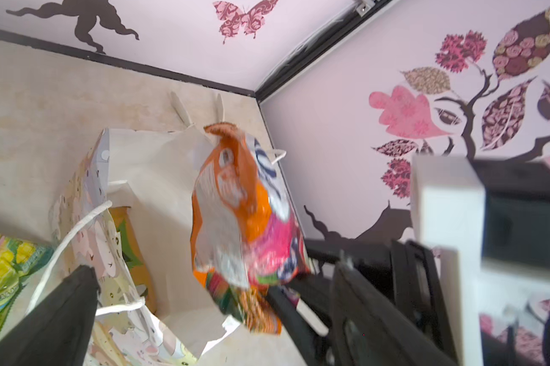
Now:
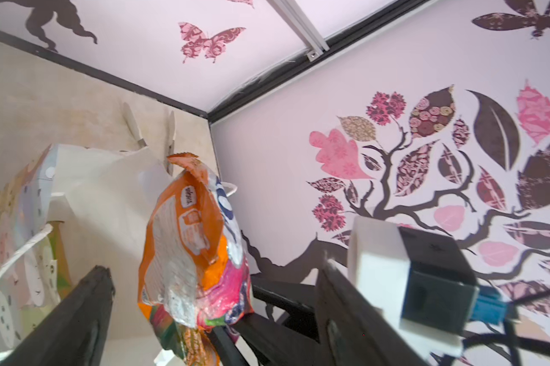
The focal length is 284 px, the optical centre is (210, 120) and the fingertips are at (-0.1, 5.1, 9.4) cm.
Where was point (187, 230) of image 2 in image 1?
[225, 185]
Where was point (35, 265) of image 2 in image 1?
[105, 240]
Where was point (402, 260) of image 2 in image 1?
[474, 189]
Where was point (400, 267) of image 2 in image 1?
[473, 198]
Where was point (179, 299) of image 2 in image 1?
[227, 257]
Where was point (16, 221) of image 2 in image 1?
[84, 202]
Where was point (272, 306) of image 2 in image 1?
[323, 261]
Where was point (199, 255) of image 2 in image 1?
[239, 207]
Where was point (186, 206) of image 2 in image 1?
[223, 166]
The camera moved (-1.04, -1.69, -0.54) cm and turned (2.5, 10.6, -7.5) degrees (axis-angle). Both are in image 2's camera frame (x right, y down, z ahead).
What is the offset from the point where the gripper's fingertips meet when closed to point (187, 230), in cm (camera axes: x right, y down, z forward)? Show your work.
In image 1: (225, 185)
Lens distortion: small, but non-square pixels can throw off triangulation
Depth by eye ≈ 14.3 cm
Right of the camera ≈ -1.2 cm
Down from the camera ≈ 5.2 cm
From the fingertips = (right, down, depth) − fingertips = (-1.2, 5.2, 14.3) − (-0.1, 5.1, 9.4) = (-1.1, 0.1, 4.9) cm
Is that point where the fingertips would close? no
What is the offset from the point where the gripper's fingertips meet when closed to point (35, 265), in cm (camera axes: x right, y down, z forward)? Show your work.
In image 1: (105, 240)
Lens distortion: small, but non-square pixels can throw off triangulation
Depth by eye ≈ 25.0 cm
Right of the camera ≈ -15.4 cm
Down from the camera ≈ 11.9 cm
From the fingertips = (right, down, depth) − fingertips = (-15.4, 11.9, 25.0) − (-0.1, 5.1, 9.4) = (-15.3, 6.8, 15.6) cm
Is that point where the fingertips would close? no
